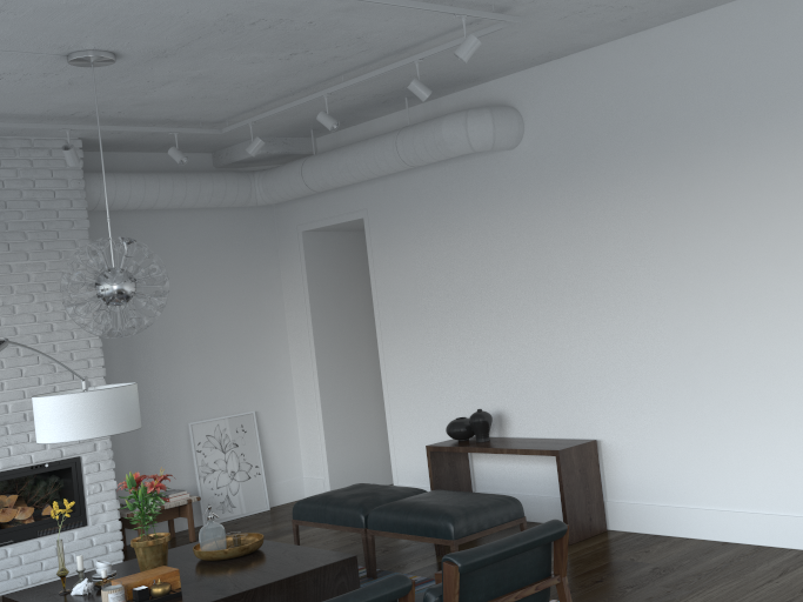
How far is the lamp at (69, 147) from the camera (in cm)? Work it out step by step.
Endpoints: (66, 130), (79, 165)
Physical size ~ 25.9 cm
Apparent size = sqrt((79 - 66)**2 + (165 - 130)**2) = 37 px
Focal length ~ 1040 px
Distance = focal length * physical size / apparent size = 1040 * 25.9 / 37 = 728.0 cm
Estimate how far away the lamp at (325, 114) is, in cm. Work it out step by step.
Endpoints: (323, 97), (338, 128)
Physical size ~ 23.6 cm
Apparent size = sqrt((338 - 323)**2 + (128 - 97)**2) = 34 px
Distance = focal length * physical size / apparent size = 1040 * 23.6 / 34 = 721.9 cm
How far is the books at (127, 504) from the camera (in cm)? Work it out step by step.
Endpoints: (119, 504), (162, 504)
Physical size ~ 33.7 cm
Apparent size = 162 - 119 = 43 px
Distance = focal length * physical size / apparent size = 1040 * 33.7 / 43 = 815.1 cm
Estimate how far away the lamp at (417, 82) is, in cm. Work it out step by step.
Endpoints: (414, 61), (429, 97)
Physical size ~ 23.7 cm
Apparent size = sqrt((429 - 414)**2 + (97 - 61)**2) = 39 px
Distance = focal length * physical size / apparent size = 1040 * 23.7 / 39 = 632.0 cm
